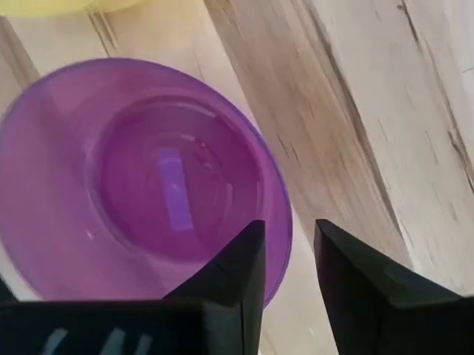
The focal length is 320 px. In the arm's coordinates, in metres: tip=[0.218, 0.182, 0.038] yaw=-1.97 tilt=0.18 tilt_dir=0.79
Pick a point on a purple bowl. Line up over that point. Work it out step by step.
Purple bowl: at (139, 187)
Going straight down, the gripper lands at: (301, 188)
Gap right in the picture ≈ -0.082 m
Gap up in the picture ≈ -0.003 m
Picture right, in the arm's axes = (cos(yaw), sin(yaw)) = (cos(-1.97), sin(-1.97)) = (-0.389, -0.921)
Picture up, in the arm's axes = (-sin(yaw), cos(yaw)) = (0.921, -0.389)
Move = gap right * picture right + gap up * picture up = -0.082 * (-0.389, -0.921) + (-0.003) * (0.921, -0.389) = (0.029, 0.077) m
Goal = tip + move = (0.218, 0.182) + (0.029, 0.077) = (0.247, 0.259) m
Length of the move = sqrt(0.029^2 + 0.077^2) = 0.082 m
Already lined up (within 0.02 m)? 0.082 >= 0.02, so no
